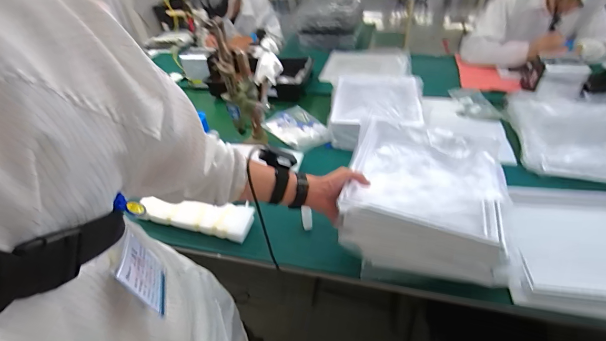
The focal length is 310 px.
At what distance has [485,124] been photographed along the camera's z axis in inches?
41.44

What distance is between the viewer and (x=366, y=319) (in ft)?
3.692

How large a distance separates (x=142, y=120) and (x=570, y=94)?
4.019 feet

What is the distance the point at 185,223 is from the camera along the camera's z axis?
77.8 cm

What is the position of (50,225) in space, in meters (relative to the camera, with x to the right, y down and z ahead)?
(-0.164, 0.036, 0.200)

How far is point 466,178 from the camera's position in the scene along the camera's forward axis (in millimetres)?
579

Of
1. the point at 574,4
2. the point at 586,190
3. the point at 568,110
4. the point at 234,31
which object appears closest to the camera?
the point at 586,190

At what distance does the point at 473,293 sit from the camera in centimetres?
60.4

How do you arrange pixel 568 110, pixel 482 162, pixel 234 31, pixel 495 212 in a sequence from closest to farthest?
pixel 495 212
pixel 482 162
pixel 568 110
pixel 234 31

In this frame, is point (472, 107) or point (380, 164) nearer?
point (380, 164)

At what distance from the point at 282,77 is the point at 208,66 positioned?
332mm

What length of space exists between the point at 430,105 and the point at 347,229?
0.793 metres

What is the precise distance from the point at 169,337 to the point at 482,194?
53.4 cm

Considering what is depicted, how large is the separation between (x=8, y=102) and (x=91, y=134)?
0.182 ft

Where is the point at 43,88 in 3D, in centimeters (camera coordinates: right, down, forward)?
(-15.5, -4.9, 18.4)

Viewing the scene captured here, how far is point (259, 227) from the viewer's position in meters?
0.767

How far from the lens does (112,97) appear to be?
0.234 meters

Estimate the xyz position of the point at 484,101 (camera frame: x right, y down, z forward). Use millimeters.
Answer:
(628, -240, 1071)

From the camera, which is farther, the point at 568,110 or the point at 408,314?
the point at 408,314

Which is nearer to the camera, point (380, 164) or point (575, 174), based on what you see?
point (380, 164)

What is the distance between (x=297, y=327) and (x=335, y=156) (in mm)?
678

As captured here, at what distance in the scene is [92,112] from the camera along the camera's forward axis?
8.66 inches

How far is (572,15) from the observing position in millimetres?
1101
